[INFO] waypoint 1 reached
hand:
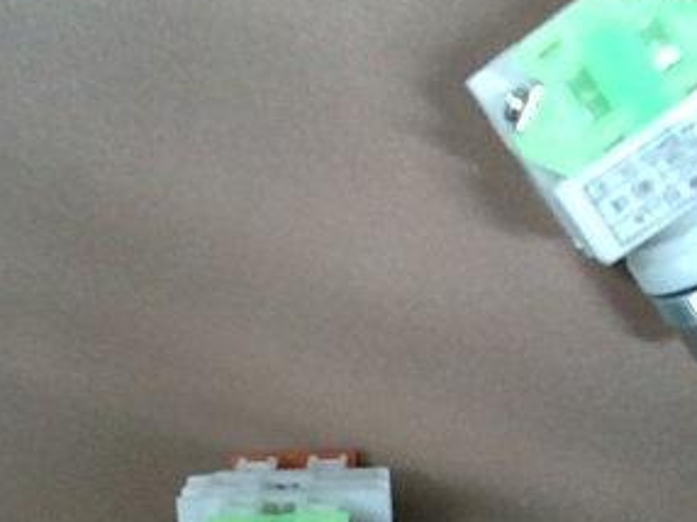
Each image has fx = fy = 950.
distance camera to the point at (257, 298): 6.8 in
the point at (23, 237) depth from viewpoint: 6.8 in
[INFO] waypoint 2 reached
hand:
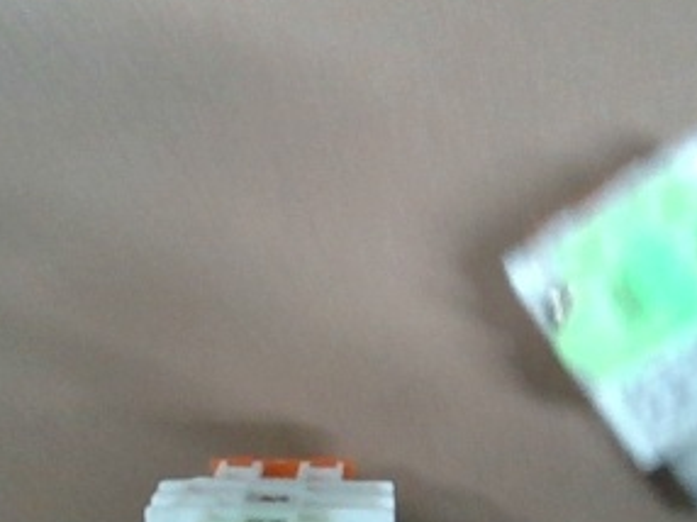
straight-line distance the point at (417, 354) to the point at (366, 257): 0.8 in
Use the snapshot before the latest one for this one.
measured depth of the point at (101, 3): 6.6 in
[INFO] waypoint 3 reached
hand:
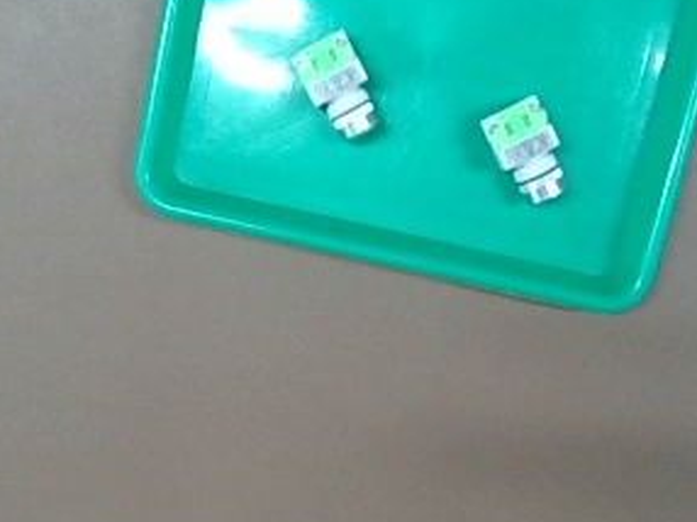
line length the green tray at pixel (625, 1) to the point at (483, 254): 7.1 in
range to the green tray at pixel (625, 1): 23.9 in
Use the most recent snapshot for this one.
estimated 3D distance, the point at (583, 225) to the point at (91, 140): 12.9 in
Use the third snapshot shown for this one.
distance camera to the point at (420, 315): 25.0 in
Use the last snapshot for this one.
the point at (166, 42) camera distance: 23.2 in
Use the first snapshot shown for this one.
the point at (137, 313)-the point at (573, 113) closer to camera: the point at (573, 113)
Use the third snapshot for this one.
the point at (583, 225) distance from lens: 24.6 in
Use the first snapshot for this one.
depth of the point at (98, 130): 6.7 in
